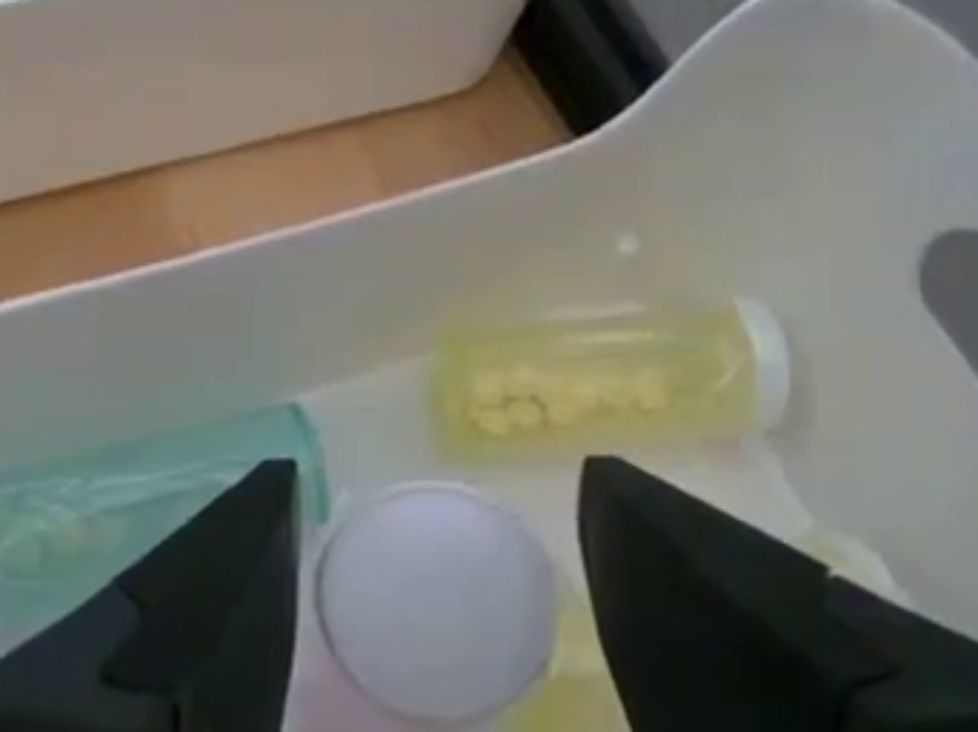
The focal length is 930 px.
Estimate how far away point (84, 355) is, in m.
0.146
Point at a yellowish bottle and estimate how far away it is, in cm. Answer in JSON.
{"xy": [601, 373], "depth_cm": 17.9}
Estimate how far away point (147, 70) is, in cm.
17.9
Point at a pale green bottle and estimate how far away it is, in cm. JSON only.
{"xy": [121, 521], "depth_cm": 15.4}
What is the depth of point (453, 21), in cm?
20.1
